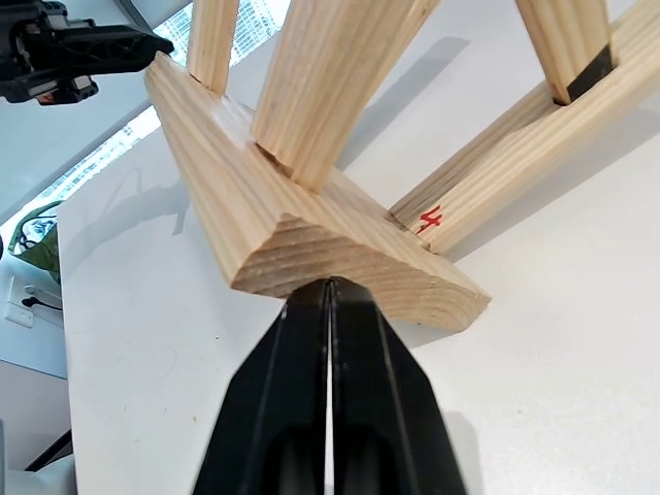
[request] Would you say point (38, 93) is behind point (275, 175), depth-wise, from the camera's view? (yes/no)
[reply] Yes.
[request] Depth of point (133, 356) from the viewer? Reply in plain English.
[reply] The camera sees point (133, 356) at a depth of 259 mm.
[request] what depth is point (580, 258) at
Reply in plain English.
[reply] From where the picture was taken, point (580, 258) is about 171 mm away.
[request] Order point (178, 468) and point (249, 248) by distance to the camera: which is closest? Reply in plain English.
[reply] Of point (178, 468) and point (249, 248), the one in front from the camera's view is point (249, 248).
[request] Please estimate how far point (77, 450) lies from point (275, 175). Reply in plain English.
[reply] Measured point to point, point (77, 450) and point (275, 175) are 264 mm apart.
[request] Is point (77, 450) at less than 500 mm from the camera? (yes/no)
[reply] Yes.
